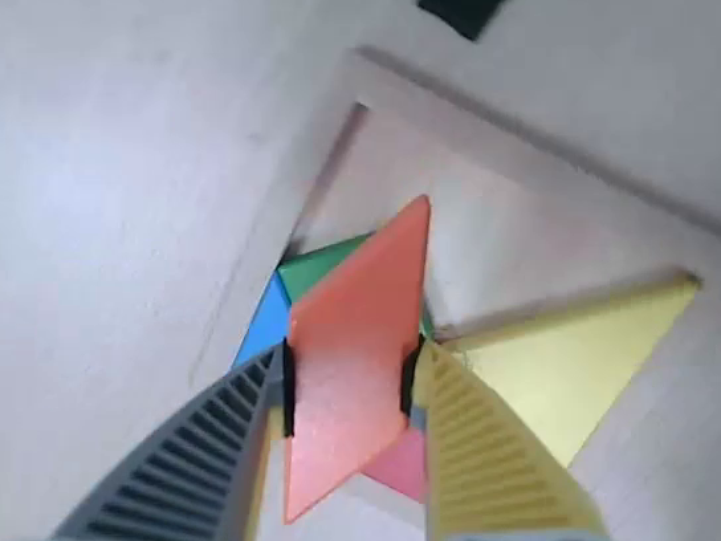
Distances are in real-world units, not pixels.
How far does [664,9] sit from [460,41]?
0.159ft

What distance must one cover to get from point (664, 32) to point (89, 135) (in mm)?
158

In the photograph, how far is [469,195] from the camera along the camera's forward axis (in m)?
0.17

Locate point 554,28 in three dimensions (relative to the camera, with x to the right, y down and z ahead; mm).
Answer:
(48, -60, 153)

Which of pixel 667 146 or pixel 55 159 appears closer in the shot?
pixel 667 146

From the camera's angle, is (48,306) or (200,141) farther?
(48,306)

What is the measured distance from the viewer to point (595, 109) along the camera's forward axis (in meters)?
0.16

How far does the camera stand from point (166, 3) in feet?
0.54

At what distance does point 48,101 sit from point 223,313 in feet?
0.27

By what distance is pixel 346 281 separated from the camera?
121mm

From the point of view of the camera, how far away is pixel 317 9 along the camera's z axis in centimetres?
15.8

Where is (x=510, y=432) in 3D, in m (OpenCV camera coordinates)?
(0.025, 0.027, 0.100)

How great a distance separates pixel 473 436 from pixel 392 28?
107 mm

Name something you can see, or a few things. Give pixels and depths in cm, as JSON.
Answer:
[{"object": "orange parallelogram", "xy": [363, 314], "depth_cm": 12.3}]

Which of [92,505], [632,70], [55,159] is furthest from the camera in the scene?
[55,159]

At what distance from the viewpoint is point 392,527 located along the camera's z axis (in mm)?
201

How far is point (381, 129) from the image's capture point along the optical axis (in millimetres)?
164

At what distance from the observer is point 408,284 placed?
0.395 feet
